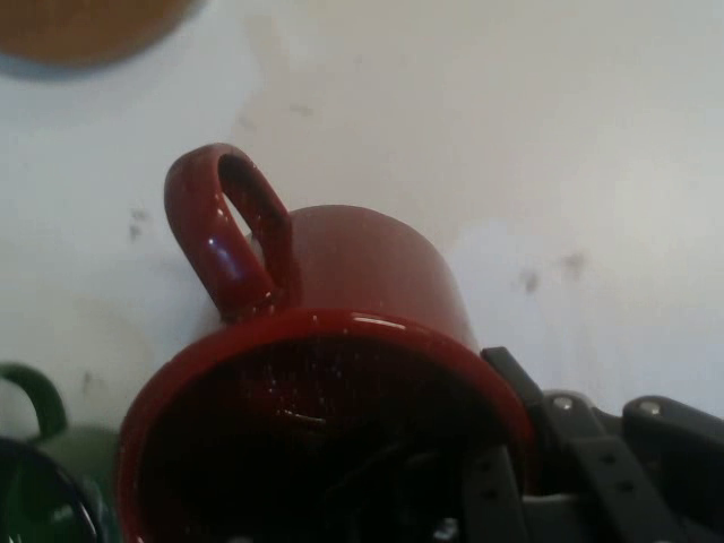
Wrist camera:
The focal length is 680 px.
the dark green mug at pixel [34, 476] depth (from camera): 23.2 centimeters
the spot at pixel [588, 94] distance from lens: 30.3 centimeters
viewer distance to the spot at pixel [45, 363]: 31.0 centimeters
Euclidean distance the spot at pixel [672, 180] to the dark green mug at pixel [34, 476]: 27.4 centimeters
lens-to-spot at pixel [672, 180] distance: 29.7 centimeters
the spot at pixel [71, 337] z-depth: 31.0 centimeters
